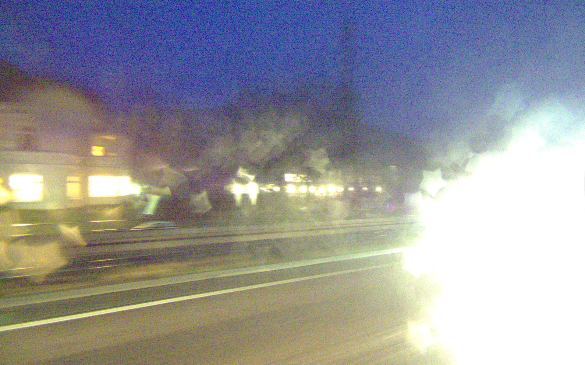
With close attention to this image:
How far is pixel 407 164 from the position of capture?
69839 millimetres

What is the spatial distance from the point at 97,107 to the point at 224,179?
1780 centimetres

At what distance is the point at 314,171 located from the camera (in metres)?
39.3

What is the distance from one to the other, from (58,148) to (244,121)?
27551 millimetres

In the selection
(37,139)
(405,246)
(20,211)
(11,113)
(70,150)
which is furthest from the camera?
(37,139)

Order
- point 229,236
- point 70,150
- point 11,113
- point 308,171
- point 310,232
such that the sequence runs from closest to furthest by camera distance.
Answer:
1. point 229,236
2. point 310,232
3. point 11,113
4. point 70,150
5. point 308,171

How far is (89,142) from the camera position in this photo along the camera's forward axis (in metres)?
31.2

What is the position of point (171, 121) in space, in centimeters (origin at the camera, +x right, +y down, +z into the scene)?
(-1204, -591, 2928)

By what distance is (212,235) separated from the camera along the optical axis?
5423 mm

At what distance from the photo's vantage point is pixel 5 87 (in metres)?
24.9

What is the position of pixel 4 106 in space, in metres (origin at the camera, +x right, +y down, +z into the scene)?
(-23.42, -6.04, 24.21)

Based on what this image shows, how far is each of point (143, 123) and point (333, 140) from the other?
20.4 m

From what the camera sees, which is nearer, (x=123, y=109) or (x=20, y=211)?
(x=20, y=211)

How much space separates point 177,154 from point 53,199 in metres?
11.3

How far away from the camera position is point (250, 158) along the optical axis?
33383 millimetres

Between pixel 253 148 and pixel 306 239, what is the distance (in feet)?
91.3

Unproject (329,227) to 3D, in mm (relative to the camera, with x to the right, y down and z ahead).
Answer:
(791, 941, 6823)

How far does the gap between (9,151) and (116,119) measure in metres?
8.21

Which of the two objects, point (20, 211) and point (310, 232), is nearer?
point (310, 232)

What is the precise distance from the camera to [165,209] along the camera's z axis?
2818 centimetres

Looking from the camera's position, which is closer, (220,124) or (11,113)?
(11,113)

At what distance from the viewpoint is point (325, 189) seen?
44.9 m

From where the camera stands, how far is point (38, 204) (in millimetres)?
25261
